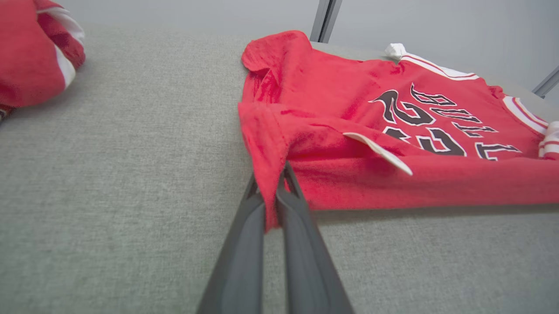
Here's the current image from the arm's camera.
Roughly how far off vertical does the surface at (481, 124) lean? 80°
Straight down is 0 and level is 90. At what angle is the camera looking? 38°
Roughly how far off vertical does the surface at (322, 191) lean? 52°
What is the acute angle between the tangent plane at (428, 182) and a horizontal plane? 70°
